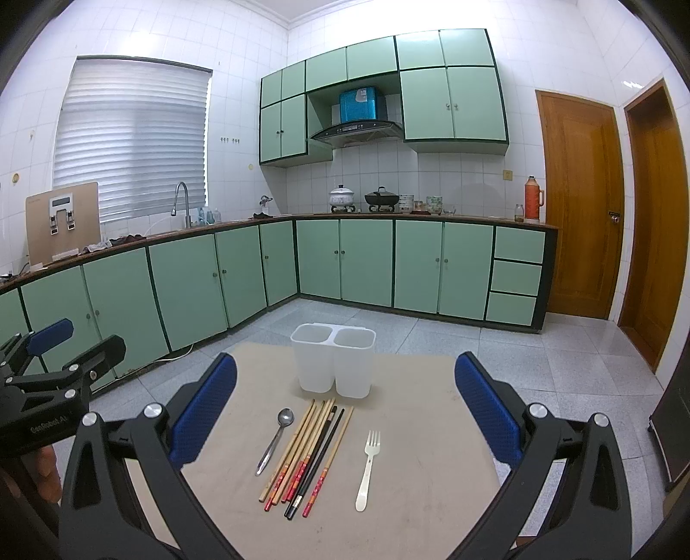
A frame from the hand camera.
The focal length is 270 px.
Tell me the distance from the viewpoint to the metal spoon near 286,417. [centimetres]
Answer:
Estimated at 41.6 centimetres.
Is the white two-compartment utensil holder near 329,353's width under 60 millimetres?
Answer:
nope
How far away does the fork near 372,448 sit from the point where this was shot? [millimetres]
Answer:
Around 353 millimetres.
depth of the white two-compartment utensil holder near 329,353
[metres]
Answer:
Approximately 0.454 metres.
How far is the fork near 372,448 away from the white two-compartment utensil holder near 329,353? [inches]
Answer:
Approximately 7.2 inches.
